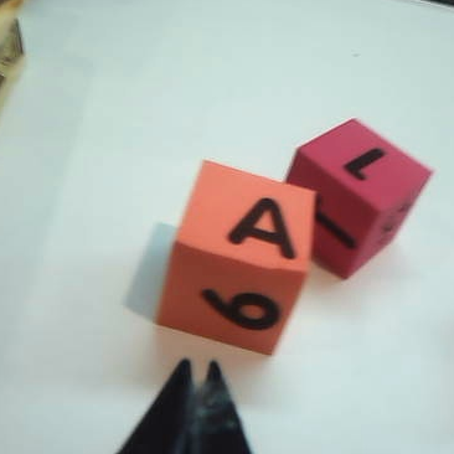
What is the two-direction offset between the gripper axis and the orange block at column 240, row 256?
Right by 0.1 inches, down by 2.1 inches.
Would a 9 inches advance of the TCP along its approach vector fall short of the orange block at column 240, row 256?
No.
